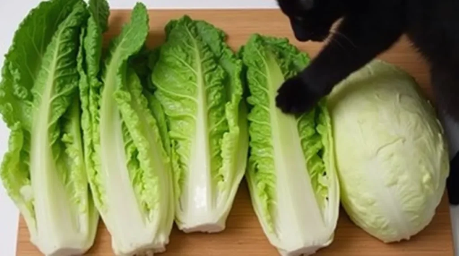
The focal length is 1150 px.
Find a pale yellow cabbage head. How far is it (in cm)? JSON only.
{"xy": [387, 152], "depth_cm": 115.7}
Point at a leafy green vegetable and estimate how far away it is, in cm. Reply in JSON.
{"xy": [201, 120], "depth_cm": 119.6}
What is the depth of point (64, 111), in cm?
120.7
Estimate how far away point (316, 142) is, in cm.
120.8
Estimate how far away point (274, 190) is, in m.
1.18
